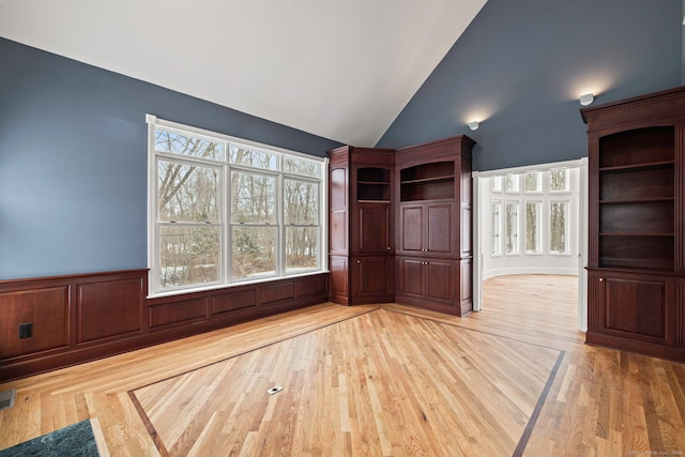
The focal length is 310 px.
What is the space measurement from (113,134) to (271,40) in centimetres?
201

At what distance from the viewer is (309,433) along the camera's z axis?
6.35ft

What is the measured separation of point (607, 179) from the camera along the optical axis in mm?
3559

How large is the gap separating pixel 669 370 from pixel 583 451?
6.01 ft

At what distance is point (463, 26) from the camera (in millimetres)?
4828

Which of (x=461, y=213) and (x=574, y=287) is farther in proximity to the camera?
(x=574, y=287)

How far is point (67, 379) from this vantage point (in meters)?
2.69

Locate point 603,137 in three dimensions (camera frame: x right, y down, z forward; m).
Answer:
(2.88, -1.01, 3.41)

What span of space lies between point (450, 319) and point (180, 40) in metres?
4.70

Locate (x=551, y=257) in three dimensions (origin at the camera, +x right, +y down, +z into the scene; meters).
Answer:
(5.82, 0.80, 8.58)

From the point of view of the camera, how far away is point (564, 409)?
2180 millimetres

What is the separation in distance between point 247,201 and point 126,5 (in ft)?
7.76

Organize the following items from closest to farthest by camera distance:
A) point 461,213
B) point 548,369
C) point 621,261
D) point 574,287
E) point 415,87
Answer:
point 548,369
point 621,261
point 461,213
point 415,87
point 574,287

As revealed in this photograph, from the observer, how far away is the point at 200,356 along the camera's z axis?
311 centimetres

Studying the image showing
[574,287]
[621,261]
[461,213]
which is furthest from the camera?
[574,287]

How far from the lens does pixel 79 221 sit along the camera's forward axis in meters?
3.00

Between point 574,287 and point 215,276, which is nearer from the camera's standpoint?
point 215,276

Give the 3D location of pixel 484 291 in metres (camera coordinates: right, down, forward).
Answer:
(2.91, 1.30, 6.34)

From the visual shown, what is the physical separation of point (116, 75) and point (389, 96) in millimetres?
3823

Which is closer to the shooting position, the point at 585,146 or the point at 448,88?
the point at 585,146

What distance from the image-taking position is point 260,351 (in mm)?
3215

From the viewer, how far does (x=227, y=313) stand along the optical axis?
13.4 feet

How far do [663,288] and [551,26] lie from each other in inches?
136
